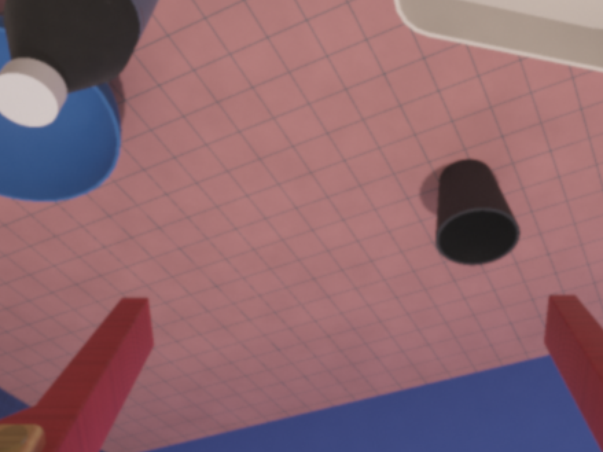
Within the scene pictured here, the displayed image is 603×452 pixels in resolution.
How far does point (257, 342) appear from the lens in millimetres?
803

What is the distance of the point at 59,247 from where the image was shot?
692 mm

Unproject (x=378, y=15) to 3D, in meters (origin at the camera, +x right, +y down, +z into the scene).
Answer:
(0.059, -0.162, 0.474)

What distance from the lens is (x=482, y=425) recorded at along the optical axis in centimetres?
78.0

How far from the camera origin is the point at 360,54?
499mm

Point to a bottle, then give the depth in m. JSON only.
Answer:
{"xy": [85, 3], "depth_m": 0.322}

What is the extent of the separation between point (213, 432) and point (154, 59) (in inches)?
25.26

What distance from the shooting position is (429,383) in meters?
0.854

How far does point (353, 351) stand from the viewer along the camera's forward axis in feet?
2.647

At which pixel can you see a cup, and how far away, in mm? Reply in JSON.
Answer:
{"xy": [477, 227], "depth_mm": 580}

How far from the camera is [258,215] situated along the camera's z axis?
2.098 ft

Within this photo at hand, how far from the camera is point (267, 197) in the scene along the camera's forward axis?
621 mm

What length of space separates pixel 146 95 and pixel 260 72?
10.2 cm

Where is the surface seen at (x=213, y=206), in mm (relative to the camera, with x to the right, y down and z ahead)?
(-87, -20, 635)
